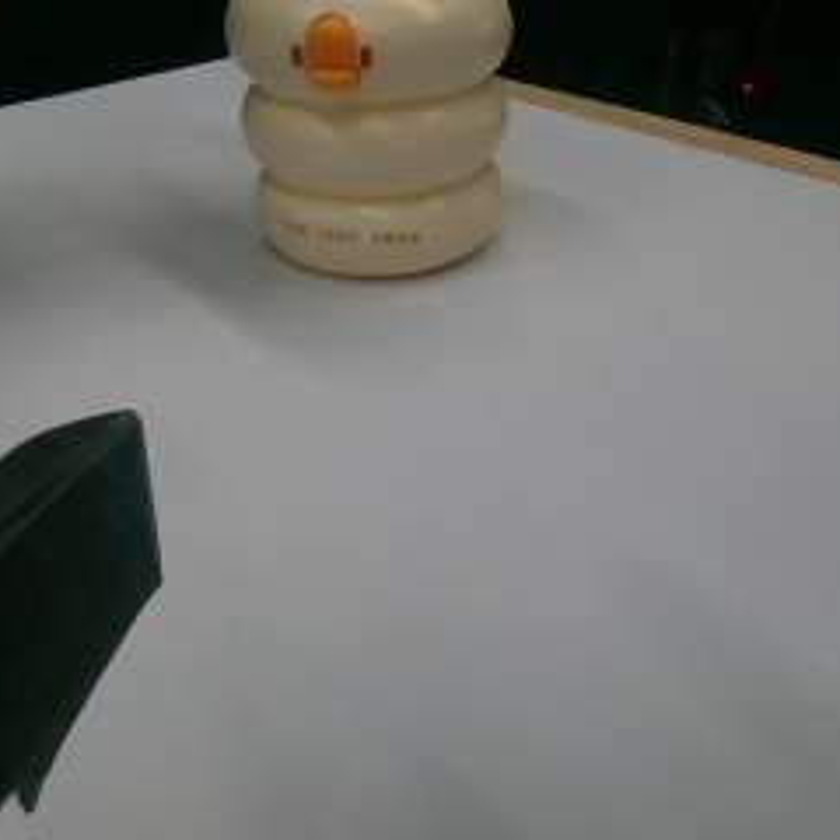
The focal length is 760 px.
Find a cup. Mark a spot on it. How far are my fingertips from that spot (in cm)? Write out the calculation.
Where the fingertips would meet: pixel (517, 464), depth ~ 11.2 cm
Cup: pixel (379, 148), depth ~ 25.8 cm
Forward = object depth - fingertip depth = 25.8 - 11.2 = 14.6 cm
Right of the fingertips ~ -3.5 cm
Down from the fingertips ~ -9.9 cm
Distance = sqrt(forward**2 + right**2 + down**2) = sqrt(14.6**2 + (-3.5)**2 + (-9.9)**2) = 18.0 cm
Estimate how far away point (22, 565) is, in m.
0.065
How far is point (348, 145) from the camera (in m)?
0.257
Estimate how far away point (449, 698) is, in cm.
15.4
